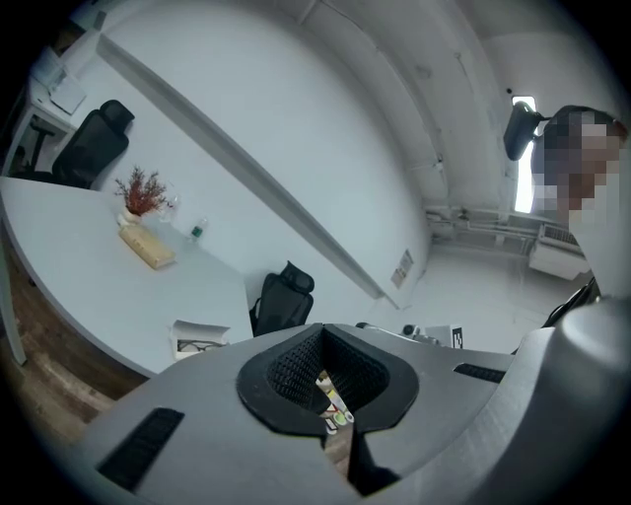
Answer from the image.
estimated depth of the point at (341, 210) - 1.34 meters
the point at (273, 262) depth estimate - 1.25 meters
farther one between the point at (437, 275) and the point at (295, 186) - The point at (437, 275)
